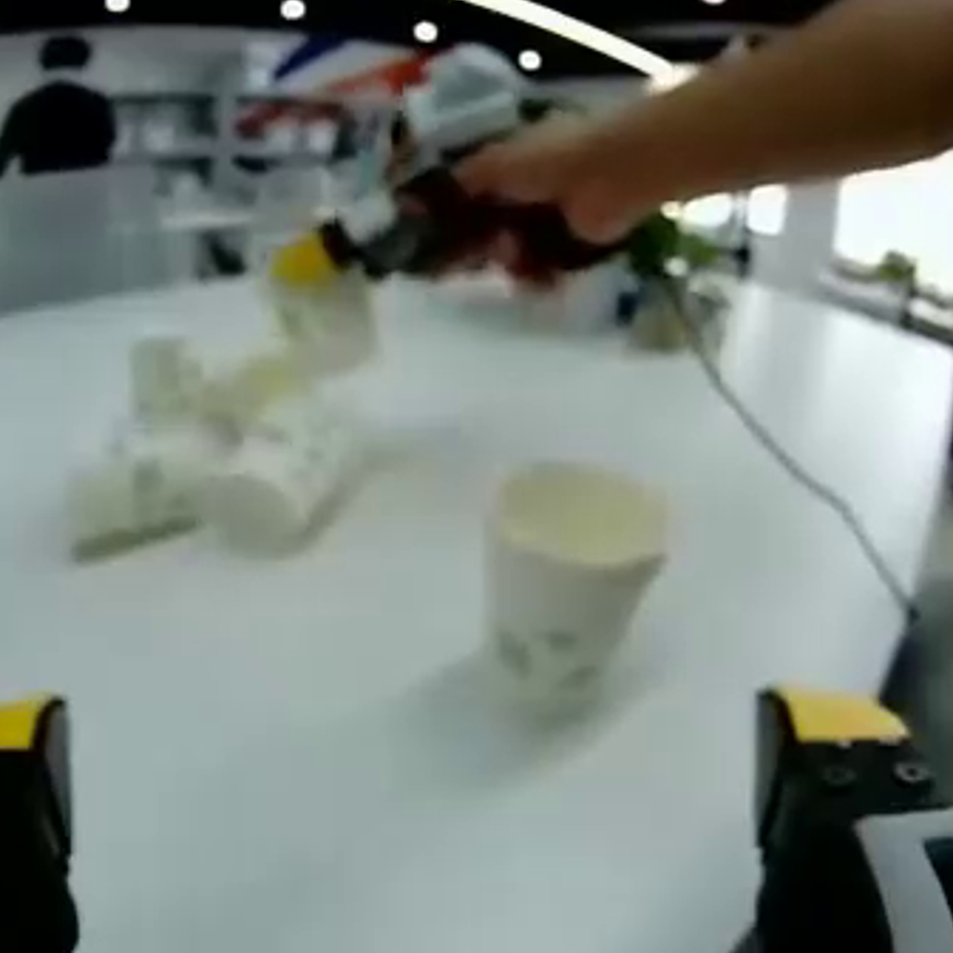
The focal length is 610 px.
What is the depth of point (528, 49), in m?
5.847
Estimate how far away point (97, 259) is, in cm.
103.3
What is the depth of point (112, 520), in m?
0.318
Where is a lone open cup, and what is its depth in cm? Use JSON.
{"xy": [571, 577], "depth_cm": 19.1}
